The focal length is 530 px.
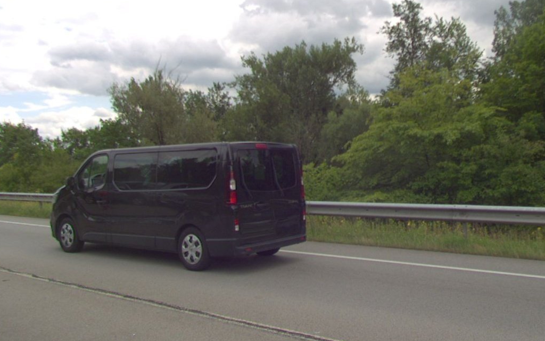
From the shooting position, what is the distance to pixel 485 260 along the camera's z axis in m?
8.36

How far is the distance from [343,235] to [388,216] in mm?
2898

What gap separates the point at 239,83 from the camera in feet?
254

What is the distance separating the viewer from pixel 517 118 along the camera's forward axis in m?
16.5

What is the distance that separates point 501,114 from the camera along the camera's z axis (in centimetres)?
1598

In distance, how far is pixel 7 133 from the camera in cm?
5650

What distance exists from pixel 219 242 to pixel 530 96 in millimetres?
11576

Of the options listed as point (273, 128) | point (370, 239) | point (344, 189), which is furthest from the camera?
point (273, 128)

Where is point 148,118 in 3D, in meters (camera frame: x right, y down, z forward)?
(-9.96, -4.13, 43.45)

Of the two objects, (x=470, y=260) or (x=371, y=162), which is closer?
(x=470, y=260)

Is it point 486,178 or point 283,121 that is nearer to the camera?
point 486,178

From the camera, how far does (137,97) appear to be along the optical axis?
42.7 m

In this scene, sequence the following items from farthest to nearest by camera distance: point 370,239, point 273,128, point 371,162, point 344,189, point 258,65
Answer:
1. point 258,65
2. point 273,128
3. point 371,162
4. point 370,239
5. point 344,189

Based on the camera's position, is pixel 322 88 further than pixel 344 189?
Yes

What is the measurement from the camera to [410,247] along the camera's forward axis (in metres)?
9.67

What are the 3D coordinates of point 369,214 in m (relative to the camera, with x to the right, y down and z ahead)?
(2.00, 0.89, 10.82)

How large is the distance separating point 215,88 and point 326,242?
6696 cm

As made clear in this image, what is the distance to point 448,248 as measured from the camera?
9.51 m

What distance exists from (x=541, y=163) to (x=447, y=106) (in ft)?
12.2

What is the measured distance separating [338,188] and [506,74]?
36.0 ft

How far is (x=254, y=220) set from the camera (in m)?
7.18

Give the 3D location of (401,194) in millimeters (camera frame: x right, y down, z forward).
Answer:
(3564, 652, 14466)

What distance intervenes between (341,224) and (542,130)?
9.76 m
